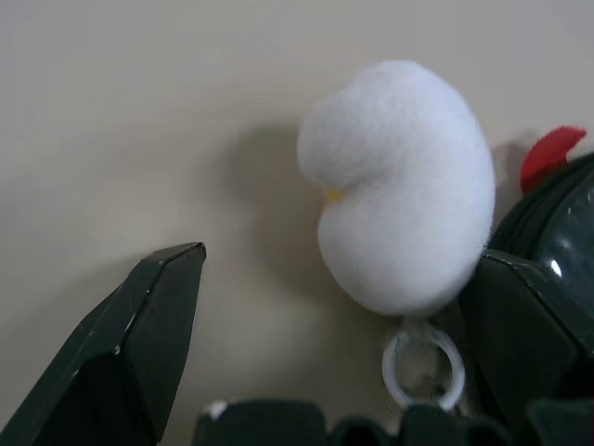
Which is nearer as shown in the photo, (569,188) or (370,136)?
(370,136)

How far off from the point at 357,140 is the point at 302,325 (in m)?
0.052

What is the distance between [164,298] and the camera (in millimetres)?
72

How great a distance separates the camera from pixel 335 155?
3.09 inches

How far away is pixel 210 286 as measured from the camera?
102 mm

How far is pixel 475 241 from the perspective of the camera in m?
0.080

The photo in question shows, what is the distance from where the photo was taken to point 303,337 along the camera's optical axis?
0.099 m

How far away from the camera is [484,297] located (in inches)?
3.12

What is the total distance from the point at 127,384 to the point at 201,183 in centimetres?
6.4

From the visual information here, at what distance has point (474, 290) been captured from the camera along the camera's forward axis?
8.3 centimetres

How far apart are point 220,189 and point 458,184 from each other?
0.219 ft

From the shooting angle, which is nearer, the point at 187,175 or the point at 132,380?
the point at 132,380

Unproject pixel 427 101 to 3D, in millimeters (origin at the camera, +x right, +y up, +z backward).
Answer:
(28, 26, -78)

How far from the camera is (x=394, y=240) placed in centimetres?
7.8

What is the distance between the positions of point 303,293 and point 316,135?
0.147 ft

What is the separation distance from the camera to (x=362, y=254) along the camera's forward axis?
0.259 feet

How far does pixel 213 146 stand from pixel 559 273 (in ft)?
0.339

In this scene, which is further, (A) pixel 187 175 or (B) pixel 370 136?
(A) pixel 187 175

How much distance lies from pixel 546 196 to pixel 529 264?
0.043m

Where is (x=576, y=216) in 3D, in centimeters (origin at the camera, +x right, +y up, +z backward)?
(7.7, 0.2, -10.0)

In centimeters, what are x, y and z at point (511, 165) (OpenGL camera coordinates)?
(7.2, 2.0, -12.2)
